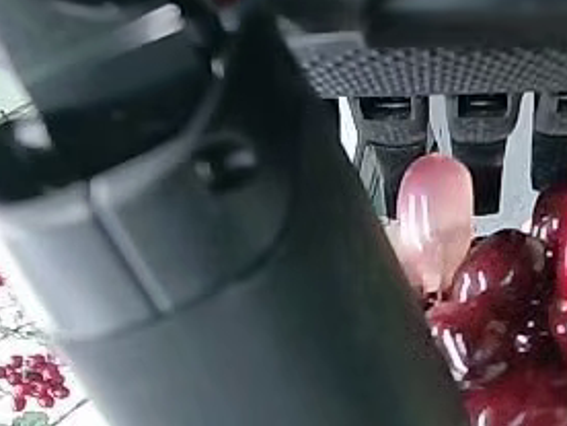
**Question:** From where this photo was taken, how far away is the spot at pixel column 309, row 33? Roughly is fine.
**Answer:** 9 centimetres

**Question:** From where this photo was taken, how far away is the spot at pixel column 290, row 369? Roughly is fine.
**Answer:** 9 centimetres

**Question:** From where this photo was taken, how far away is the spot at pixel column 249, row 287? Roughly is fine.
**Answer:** 8 centimetres

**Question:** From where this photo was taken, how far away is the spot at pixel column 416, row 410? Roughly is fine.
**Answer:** 10 centimetres

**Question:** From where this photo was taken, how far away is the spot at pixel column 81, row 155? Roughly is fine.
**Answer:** 9 centimetres

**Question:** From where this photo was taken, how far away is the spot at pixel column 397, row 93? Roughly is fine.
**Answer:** 11 centimetres

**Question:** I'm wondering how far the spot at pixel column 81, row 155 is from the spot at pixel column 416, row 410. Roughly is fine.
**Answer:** 6 centimetres

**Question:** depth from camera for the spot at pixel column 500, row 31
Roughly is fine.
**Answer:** 8 centimetres

